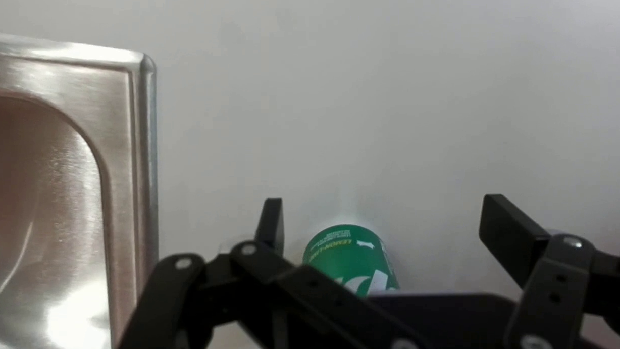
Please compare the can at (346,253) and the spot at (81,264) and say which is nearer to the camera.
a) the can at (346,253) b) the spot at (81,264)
a)

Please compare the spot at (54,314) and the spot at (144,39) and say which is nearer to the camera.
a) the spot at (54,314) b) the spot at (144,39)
b)

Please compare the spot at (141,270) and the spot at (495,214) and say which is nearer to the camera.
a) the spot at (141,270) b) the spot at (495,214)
b)

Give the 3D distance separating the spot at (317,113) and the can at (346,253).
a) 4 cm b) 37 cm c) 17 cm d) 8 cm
d)

